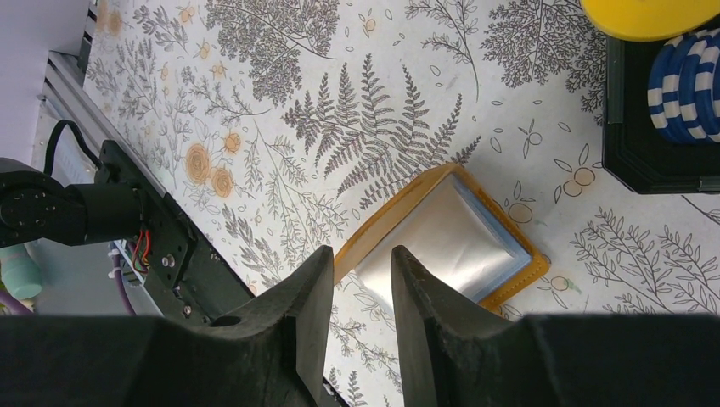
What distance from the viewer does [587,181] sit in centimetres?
18.7

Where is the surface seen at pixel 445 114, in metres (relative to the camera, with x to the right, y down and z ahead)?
(0.050, -0.057, 0.224)

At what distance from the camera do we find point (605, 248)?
185mm

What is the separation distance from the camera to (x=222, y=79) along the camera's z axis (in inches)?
12.92

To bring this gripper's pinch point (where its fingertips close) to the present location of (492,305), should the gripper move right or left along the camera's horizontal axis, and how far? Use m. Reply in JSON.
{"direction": "right", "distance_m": 0.077}

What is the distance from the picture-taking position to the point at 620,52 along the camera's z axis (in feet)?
0.438

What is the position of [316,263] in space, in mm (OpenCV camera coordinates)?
(-15, 18, 118)

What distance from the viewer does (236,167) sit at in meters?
0.329

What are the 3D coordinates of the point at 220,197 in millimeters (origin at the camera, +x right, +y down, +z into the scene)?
(-134, -9, 344)

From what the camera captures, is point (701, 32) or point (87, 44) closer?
point (701, 32)

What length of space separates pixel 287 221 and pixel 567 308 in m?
0.206

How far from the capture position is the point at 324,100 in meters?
0.271

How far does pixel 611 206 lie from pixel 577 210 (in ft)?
0.049

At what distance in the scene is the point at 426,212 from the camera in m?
0.211

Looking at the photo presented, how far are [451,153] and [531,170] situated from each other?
0.153ft

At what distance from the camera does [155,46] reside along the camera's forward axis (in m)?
0.381

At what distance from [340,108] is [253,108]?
0.300 feet

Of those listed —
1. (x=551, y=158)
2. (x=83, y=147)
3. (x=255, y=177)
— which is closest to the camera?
(x=551, y=158)

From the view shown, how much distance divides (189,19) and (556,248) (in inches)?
14.51

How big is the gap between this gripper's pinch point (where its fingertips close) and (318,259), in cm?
3.0

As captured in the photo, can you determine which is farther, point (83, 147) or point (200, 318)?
point (83, 147)

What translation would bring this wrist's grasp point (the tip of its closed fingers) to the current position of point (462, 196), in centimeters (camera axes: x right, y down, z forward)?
(5.6, -2.5, 5.8)

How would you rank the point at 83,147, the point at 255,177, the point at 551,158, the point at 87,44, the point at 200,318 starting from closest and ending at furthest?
the point at 551,158 → the point at 255,177 → the point at 200,318 → the point at 83,147 → the point at 87,44

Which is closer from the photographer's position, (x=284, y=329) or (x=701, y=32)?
(x=284, y=329)

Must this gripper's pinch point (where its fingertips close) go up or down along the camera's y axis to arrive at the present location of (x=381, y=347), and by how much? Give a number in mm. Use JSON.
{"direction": "down", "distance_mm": 82}

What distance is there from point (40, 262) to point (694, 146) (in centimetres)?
81.4

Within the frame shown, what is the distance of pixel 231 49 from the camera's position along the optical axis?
0.319 metres
